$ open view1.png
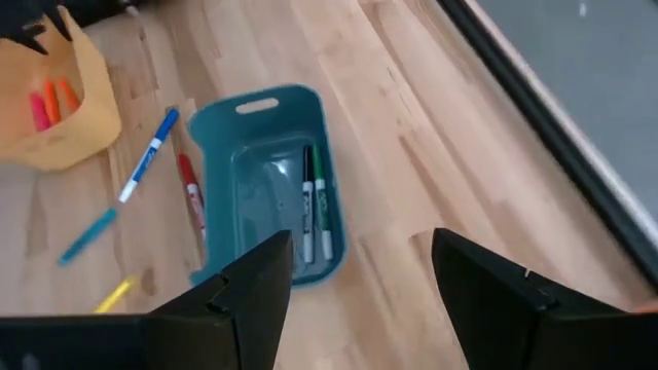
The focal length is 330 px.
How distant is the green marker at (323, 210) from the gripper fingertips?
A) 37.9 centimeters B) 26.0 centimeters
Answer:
B) 26.0 centimeters
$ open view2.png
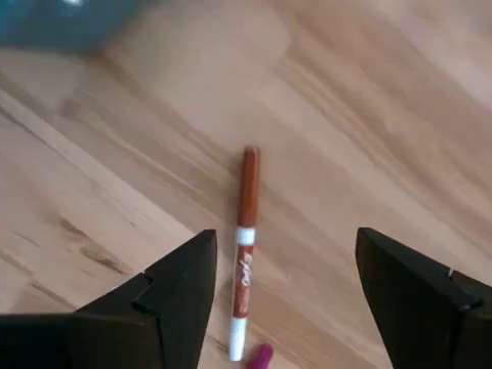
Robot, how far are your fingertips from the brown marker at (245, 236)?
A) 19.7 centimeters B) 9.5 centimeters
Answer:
B) 9.5 centimeters
